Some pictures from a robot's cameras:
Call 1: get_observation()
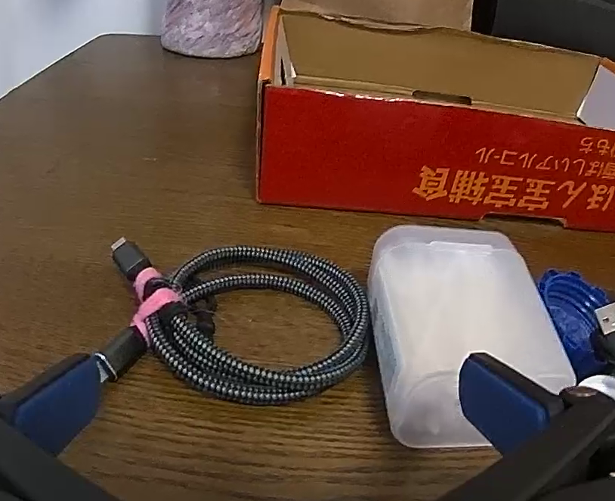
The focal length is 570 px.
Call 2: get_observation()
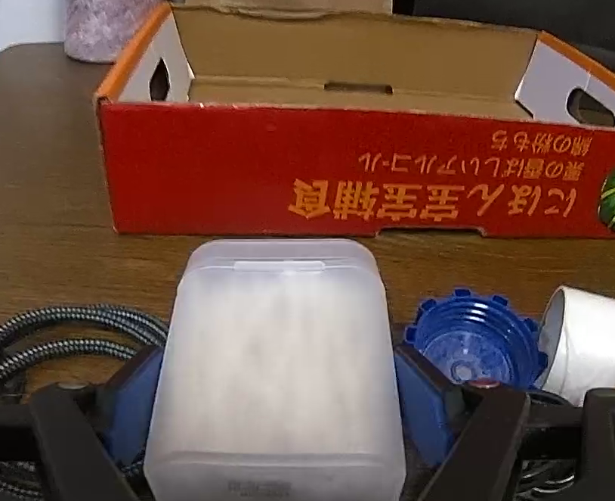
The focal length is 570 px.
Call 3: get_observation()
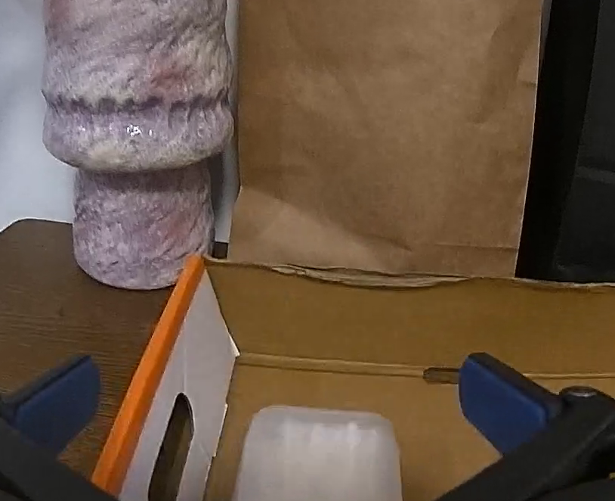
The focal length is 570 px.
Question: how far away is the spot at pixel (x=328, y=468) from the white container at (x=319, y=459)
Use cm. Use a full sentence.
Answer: Taking depth into account, the white container at (x=319, y=459) and the spot at pixel (x=328, y=468) are 0.6 centimeters apart.

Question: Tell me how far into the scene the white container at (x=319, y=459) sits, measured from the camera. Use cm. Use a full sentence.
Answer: The white container at (x=319, y=459) has a depth from the camera of 21.1 centimeters.

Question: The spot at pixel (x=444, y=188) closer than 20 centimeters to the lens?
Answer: nope

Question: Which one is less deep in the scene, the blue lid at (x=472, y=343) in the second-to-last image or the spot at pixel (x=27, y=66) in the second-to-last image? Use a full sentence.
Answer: For the blue lid at (x=472, y=343) in the second-to-last image versus the spot at pixel (x=27, y=66) in the second-to-last image, closer to the camera is the blue lid at (x=472, y=343) in the second-to-last image.

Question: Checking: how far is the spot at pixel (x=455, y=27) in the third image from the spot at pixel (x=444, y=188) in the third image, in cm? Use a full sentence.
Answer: The 3D distance between the spot at pixel (x=455, y=27) in the third image and the spot at pixel (x=444, y=188) in the third image comes to 10.3 centimeters.

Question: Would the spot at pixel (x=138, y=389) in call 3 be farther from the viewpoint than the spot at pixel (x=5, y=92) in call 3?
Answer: nope

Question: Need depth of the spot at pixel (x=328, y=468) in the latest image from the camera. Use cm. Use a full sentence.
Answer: The distance between the lens and the spot at pixel (x=328, y=468) in the latest image is 20.7 centimeters.

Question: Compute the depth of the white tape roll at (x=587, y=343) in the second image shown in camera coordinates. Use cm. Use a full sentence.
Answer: The distance from the camera to the white tape roll at (x=587, y=343) in the second image shown comes out to 17.1 centimeters.

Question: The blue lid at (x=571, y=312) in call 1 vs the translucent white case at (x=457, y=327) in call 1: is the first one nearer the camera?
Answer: nope

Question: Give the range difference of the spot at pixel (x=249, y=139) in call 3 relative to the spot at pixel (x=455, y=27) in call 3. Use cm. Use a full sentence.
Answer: The extra depth of the spot at pixel (x=249, y=139) in call 3 over the spot at pixel (x=455, y=27) in call 3 is 6.5 centimeters.

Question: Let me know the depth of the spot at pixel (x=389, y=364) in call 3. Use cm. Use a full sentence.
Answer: Relative to the camera, the spot at pixel (x=389, y=364) in call 3 sits at a depth of 32.2 centimeters.

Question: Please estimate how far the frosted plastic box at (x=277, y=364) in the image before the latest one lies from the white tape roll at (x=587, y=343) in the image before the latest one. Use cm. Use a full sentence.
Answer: The frosted plastic box at (x=277, y=364) in the image before the latest one and the white tape roll at (x=587, y=343) in the image before the latest one sit about 11.2 centimeters from each other.

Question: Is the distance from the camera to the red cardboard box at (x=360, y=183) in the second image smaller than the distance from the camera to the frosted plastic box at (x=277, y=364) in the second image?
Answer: nope

